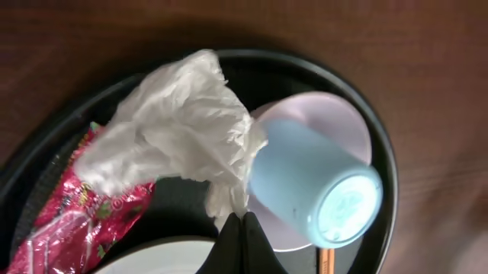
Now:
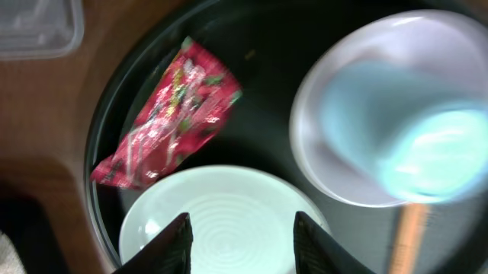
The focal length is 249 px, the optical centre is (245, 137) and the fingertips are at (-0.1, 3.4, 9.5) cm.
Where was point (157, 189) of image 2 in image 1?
out of view
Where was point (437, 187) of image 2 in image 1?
[345, 233]
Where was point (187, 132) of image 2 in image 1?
[110, 216]
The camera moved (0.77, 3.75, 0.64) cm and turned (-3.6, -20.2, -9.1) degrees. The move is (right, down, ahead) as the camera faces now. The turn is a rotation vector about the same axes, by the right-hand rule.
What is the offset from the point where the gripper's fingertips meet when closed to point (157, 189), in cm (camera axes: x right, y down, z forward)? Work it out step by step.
Same point in image 1: out of view, so can't triangulate
Depth by eye ≈ 20.6 cm
Right of the camera = (x − centre x) × depth / focal length = (157 − 245) × 20.6 / 249 = -7.3 cm
Down from the camera = (y − centre y) × depth / focal length = (189 − 137) × 20.6 / 249 = 4.3 cm
From the fingertips = (right, down, depth) − fingertips = (-7.3, 4.3, 20.6) − (-0.1, 3.4, 9.5) = (-7.2, 0.9, 11.1) cm
Is that point where the fingertips would close? no
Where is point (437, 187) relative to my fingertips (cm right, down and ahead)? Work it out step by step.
Same point in image 1: (345, 233)
Lens distortion: small
Corrected for the turn = (345, 233) rotated by (3.6, 20.2, 9.1) degrees = (443, 260)
Shift in y = 260 − 187 = 73 px
Pixels from centre = 260 − 137 = 123 px
Depth = (focal length × move down − pixels from centre × move ahead) / shift = (249 × 3.75 − 123 × 0.64) / 73 = (933.75 − 78.72) / 73 = 855.03 / 73 = 11.7 cm
Right of the camera ≈ 9.2 cm
Down from the camera ≈ 2.4 cm
From the fingertips = (right, down, depth) − fingertips = (9.2, 2.4, 11.7) − (-0.1, 3.4, 9.5) = (9.3, -1.0, 2.2) cm
Is that point where the fingertips would close? no
